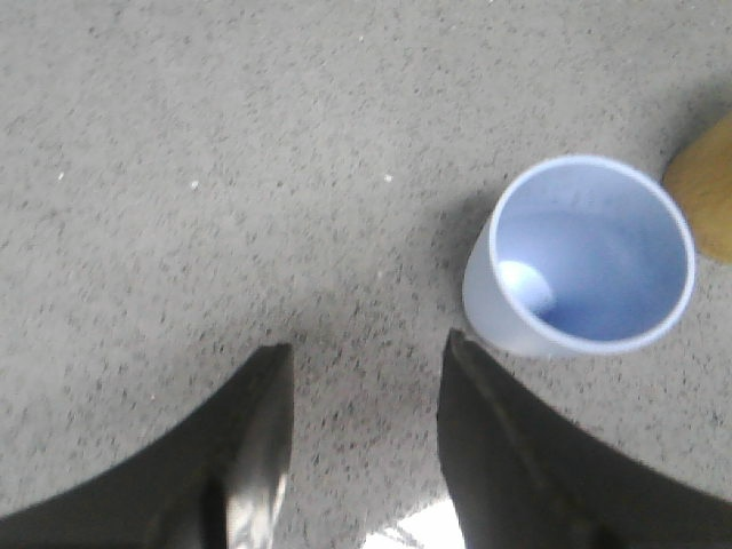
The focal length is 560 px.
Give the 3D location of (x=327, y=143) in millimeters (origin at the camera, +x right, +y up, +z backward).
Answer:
(-24, 63, -337)

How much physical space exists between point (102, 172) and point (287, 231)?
0.11 metres

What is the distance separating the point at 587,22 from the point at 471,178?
14.1 cm

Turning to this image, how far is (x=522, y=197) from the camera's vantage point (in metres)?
0.23

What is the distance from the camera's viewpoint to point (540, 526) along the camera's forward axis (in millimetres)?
70

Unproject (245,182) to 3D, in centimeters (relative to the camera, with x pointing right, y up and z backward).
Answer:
(-7.1, 3.9, -32.6)

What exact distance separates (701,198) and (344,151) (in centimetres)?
19.7

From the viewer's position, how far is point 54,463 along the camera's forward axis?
0.28m

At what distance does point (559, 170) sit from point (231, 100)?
20.8 cm

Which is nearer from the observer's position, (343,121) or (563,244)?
(563,244)

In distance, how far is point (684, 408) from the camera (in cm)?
29.9

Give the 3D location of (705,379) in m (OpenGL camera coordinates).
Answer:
(0.182, -0.070, -0.304)

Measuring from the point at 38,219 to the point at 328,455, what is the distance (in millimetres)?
205

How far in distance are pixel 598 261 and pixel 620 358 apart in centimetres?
7.4

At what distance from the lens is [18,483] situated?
0.27m

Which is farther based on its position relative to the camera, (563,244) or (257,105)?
(257,105)

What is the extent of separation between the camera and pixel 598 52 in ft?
1.20

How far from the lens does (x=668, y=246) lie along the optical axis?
21.9 cm

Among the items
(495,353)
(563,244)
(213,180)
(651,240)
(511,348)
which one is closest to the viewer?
(651,240)

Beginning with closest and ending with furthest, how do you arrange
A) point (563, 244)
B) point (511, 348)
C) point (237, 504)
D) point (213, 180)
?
point (237, 504) → point (511, 348) → point (563, 244) → point (213, 180)

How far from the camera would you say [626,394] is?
299 millimetres

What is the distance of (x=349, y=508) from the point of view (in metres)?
0.28

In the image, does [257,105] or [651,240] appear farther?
[257,105]
